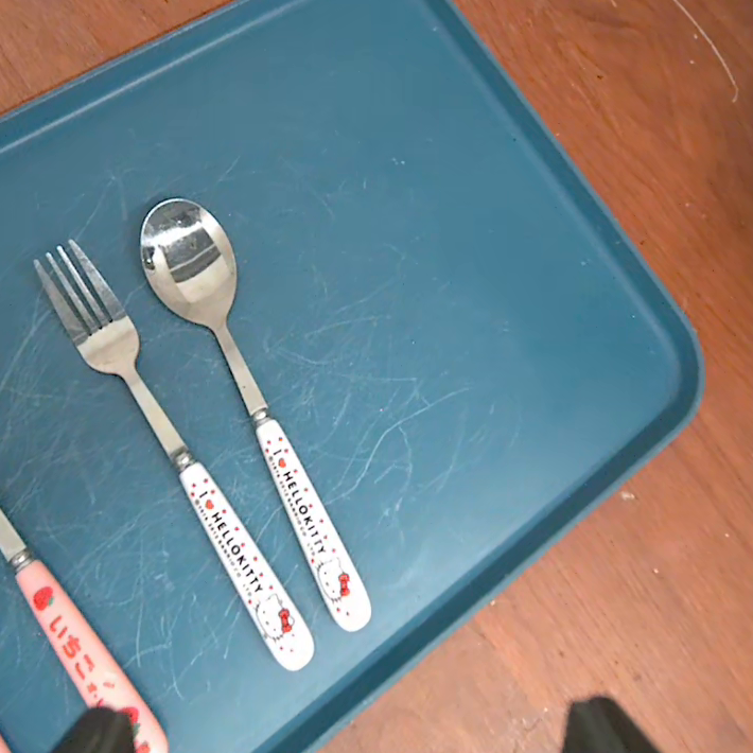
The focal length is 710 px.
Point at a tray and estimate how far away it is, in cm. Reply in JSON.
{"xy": [457, 128], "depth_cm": 35.1}
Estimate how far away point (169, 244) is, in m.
0.30
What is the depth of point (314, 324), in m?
0.31
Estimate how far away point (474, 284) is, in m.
0.33
